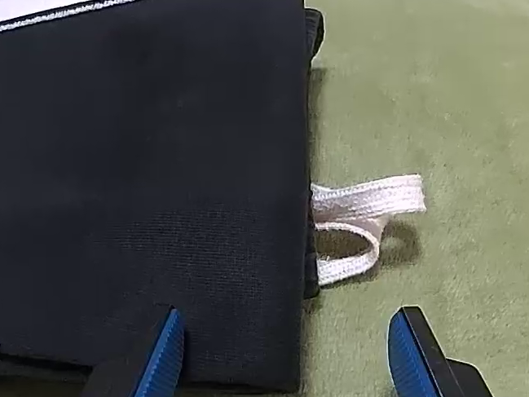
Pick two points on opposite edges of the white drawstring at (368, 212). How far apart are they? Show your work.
True size: about 3.0 cm
Opposite edges: (366, 183), (373, 267)
Size in pixels = sqrt((373 - 366)^2 + (267 - 183)^2) = 84 px
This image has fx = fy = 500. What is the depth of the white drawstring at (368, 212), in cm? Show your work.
Depth = focal length * true size / size in pixels = 500 * 3.0 / 84 = 17.9 cm
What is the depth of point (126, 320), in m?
0.129
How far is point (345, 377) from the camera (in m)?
0.152
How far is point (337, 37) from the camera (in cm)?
28.4
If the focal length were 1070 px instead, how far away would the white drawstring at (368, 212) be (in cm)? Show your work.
Depth = focal length * true size / size in pixels = 1070 * 3.0 / 84 = 38.2 cm
